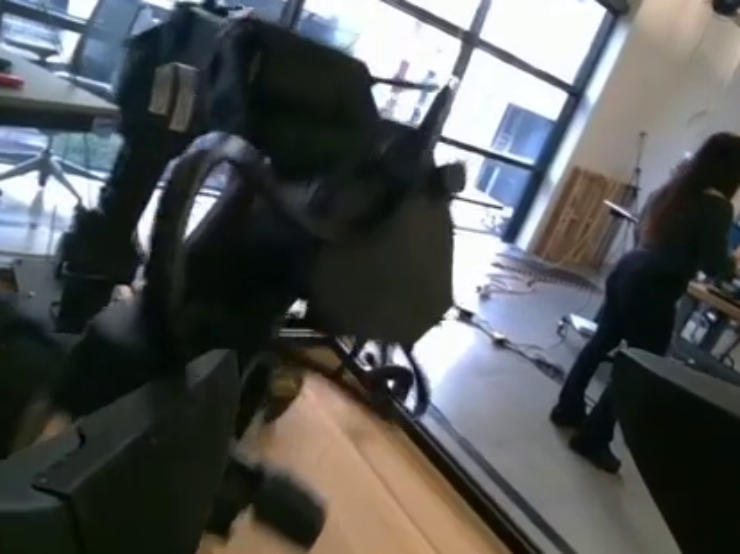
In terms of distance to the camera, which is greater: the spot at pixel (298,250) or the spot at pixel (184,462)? spot at pixel (298,250)
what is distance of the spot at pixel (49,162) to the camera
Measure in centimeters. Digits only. 322.2
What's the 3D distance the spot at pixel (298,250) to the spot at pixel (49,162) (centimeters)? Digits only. 354.0
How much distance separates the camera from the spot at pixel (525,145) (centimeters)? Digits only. 545.2
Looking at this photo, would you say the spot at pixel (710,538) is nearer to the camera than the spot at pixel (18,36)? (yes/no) yes
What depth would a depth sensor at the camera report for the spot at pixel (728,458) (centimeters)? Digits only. 7.6
